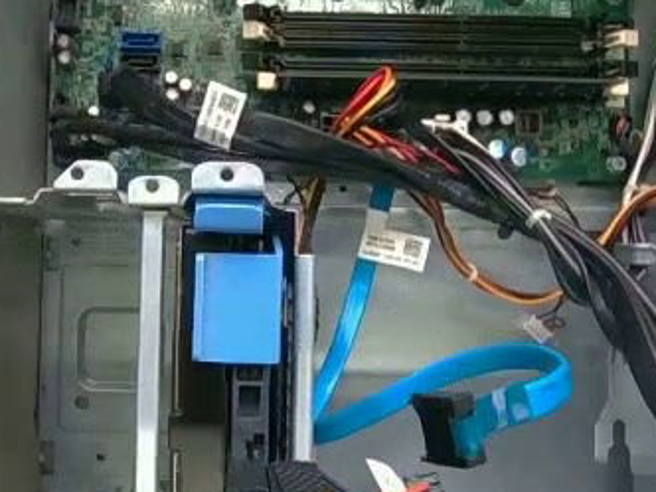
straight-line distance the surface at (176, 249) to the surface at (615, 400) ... 185 mm.
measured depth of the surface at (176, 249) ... 194 mm.
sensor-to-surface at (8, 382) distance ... 275 mm.
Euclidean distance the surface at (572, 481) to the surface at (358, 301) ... 142 mm.
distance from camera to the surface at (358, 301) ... 293 mm.
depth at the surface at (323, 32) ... 323 mm.
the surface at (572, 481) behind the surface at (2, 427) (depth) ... 97 mm.
